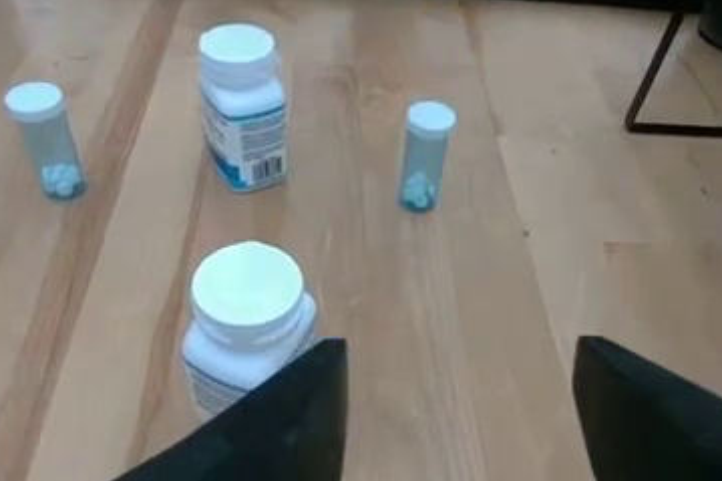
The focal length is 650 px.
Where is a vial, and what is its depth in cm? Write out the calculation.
Location: (35, 99)
Opposite edges: (28, 83), (66, 198)
Size in the image = √((66 - 28)² + (198 - 83)²) = 121 px
Actual size ≈ 6.5 cm
Distance from the camera = focal length · actual size / size in the image = 650 · 6.5 / 121 = 34.9 cm
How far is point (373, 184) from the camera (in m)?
0.400
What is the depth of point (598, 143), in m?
0.454
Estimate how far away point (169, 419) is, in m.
0.282
